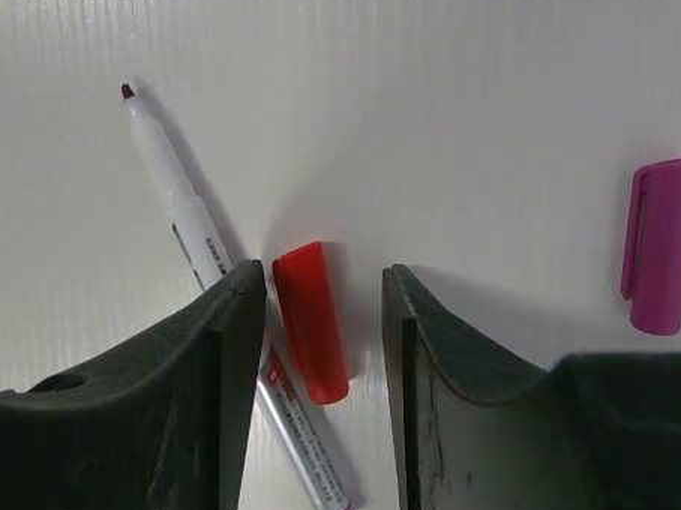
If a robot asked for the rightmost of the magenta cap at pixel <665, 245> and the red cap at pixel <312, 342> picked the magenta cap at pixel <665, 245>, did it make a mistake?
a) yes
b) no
b
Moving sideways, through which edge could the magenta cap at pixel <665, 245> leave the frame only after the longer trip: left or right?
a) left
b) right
a
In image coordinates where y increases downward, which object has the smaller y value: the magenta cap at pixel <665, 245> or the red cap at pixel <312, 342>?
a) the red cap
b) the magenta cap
b
